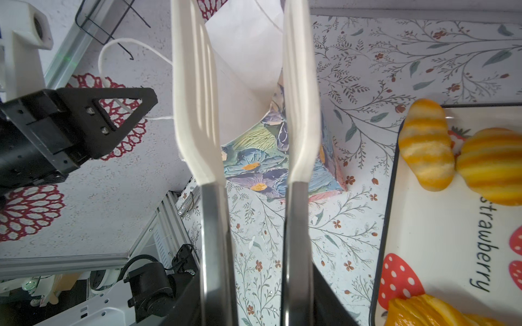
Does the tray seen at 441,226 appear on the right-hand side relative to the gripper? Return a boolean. True
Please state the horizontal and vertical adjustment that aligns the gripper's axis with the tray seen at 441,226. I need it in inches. Right by 10.1in and down by 4.2in.
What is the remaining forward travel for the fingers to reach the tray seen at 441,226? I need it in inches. 4.8in.
